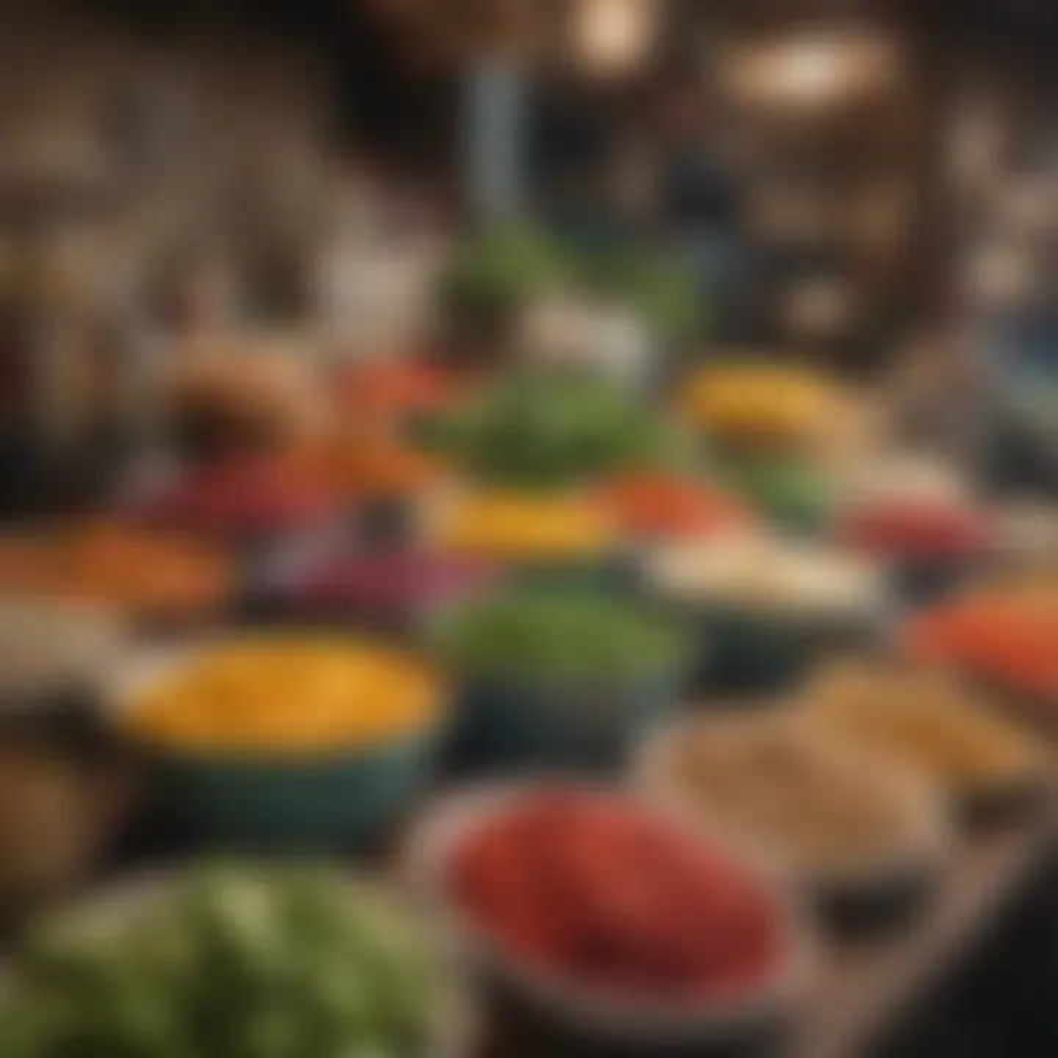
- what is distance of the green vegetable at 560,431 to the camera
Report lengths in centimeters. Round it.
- Roughly 348 centimeters.
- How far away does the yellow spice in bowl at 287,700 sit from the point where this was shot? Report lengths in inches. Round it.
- Roughly 90 inches.
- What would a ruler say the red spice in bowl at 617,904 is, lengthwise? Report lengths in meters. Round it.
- Roughly 0.29 meters.
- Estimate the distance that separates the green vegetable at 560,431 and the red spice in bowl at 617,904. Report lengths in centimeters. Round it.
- Roughly 149 centimeters.
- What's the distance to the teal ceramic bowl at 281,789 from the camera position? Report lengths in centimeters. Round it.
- Roughly 216 centimeters.
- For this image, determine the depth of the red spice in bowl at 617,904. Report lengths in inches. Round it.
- Roughly 81 inches.
